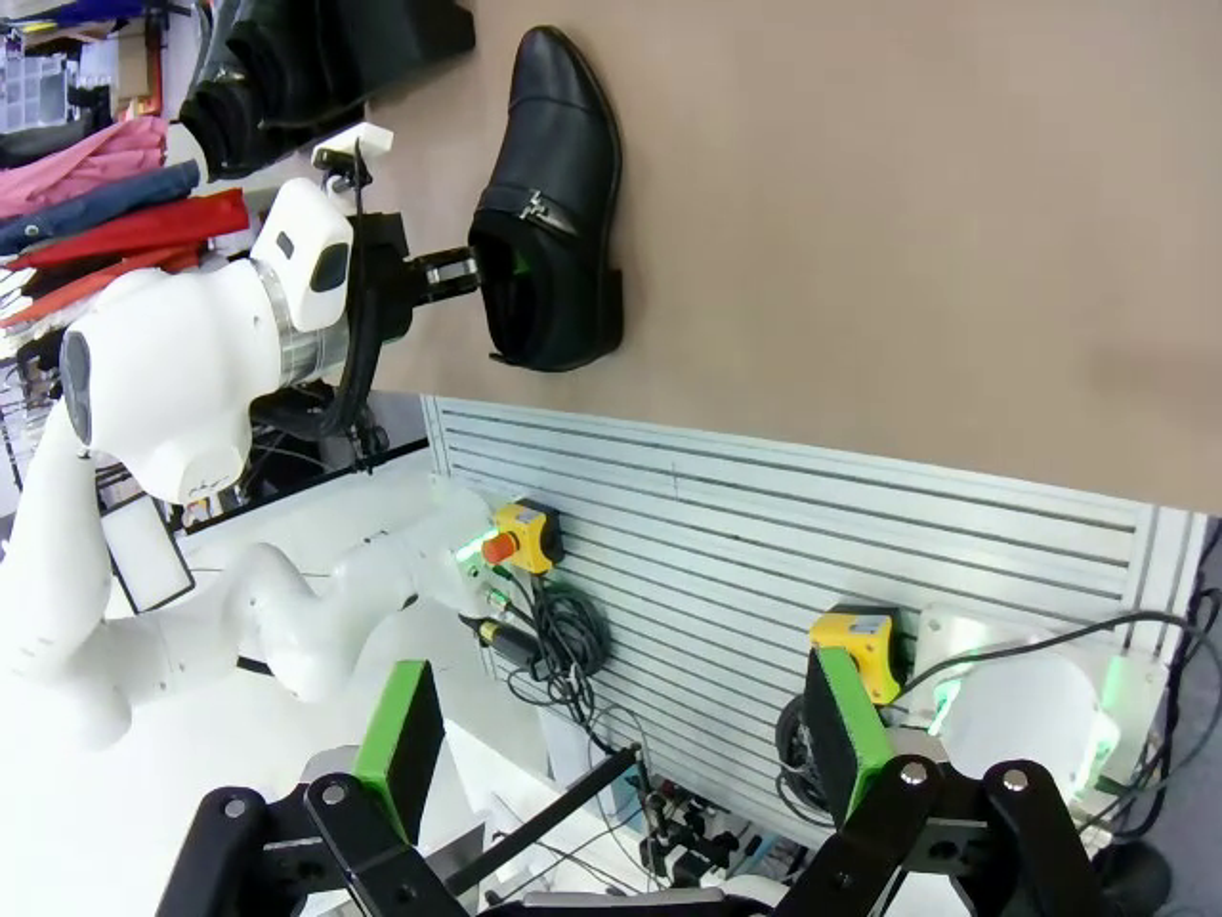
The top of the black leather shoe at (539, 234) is 0.09 m above the table.
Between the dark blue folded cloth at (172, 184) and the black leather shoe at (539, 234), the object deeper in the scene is the dark blue folded cloth.
